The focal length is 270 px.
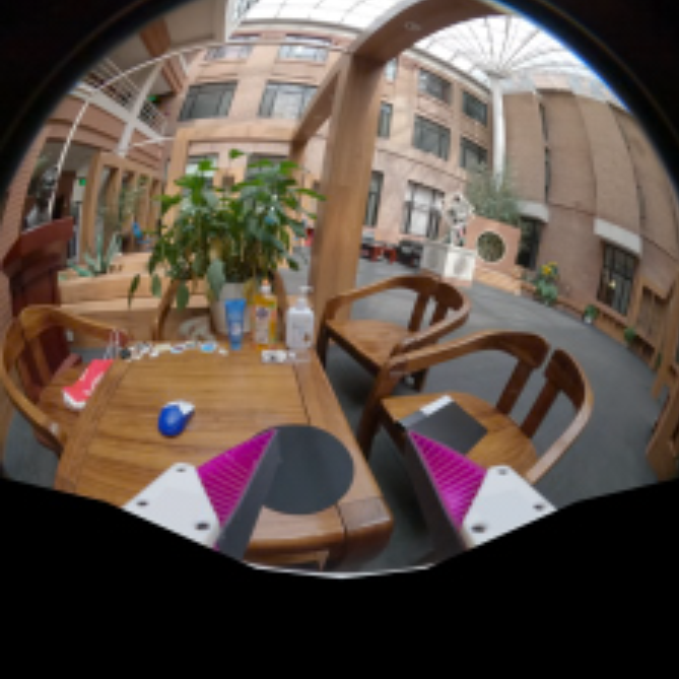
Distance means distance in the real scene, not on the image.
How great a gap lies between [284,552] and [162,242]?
134.9 centimetres

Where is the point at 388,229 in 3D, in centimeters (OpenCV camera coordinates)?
(143.6, -323.6, 732.7)

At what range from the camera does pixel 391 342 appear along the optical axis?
4.635 feet

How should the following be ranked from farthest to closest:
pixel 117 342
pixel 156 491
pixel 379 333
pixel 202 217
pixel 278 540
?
pixel 379 333
pixel 202 217
pixel 117 342
pixel 278 540
pixel 156 491

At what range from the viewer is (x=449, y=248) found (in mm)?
4906

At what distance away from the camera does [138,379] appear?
563mm

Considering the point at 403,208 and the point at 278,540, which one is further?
the point at 403,208

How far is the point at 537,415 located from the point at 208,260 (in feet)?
4.980

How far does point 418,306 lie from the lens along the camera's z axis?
161.7cm

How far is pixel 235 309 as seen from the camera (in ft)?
2.476

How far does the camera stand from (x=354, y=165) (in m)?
1.562

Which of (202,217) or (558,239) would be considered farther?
(558,239)

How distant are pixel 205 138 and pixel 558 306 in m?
9.567

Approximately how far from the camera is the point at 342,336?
1.398m

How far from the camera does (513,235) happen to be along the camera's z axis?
6.550m

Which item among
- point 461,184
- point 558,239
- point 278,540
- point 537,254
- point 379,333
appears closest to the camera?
point 278,540

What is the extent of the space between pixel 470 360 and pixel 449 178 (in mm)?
7499

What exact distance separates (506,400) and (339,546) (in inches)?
37.31

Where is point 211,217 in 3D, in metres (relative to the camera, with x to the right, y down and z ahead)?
(-0.558, -0.529, 0.977)

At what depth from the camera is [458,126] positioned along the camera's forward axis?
600.5 cm

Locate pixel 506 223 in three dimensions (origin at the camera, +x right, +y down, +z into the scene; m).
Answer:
(5.393, -3.721, 6.718)
